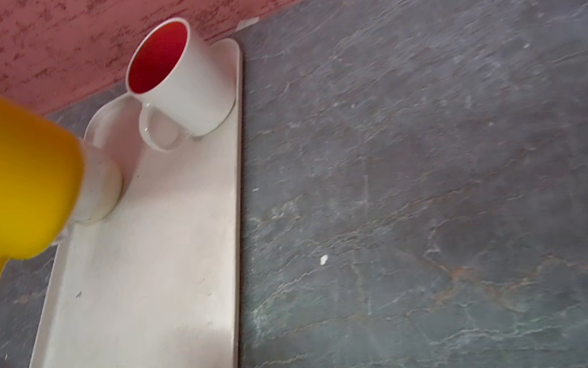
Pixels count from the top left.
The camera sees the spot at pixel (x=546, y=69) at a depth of 25.5 centimeters.
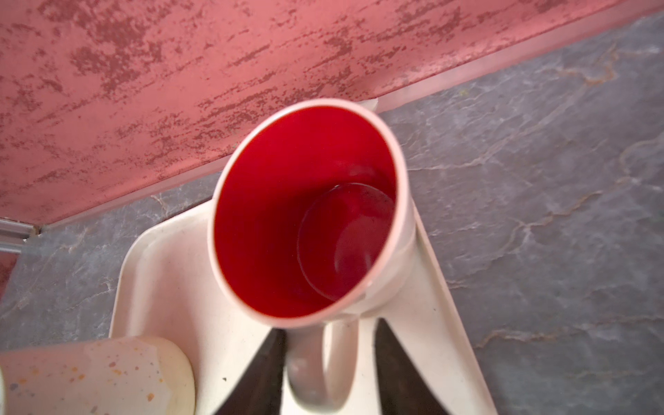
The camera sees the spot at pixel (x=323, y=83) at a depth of 20.1 centimeters.
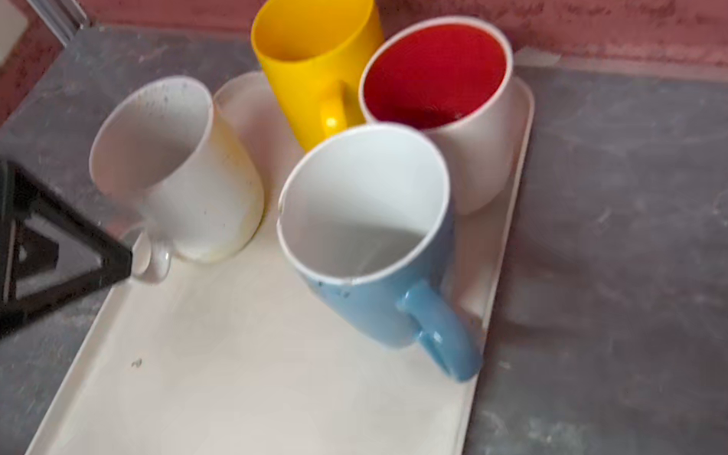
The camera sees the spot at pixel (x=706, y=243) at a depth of 29.8 centimeters.
